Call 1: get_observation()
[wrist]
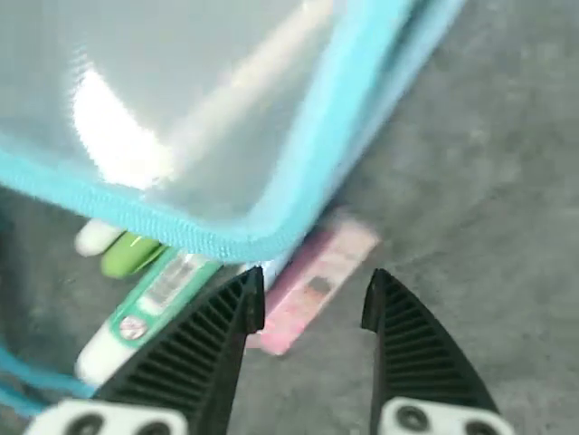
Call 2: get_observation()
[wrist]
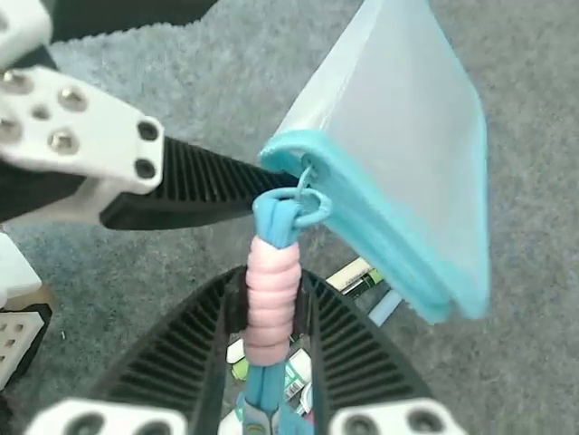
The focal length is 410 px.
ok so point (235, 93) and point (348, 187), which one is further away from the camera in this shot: point (235, 93)
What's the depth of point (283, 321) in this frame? 4.8 inches
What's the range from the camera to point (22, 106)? 3.2 inches
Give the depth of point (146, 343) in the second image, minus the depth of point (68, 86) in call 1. -1.9 inches
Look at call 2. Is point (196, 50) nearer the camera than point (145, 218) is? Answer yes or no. no
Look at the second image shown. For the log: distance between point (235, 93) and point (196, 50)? 1.6 inches
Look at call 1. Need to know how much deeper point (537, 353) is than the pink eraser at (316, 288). 1.3 inches
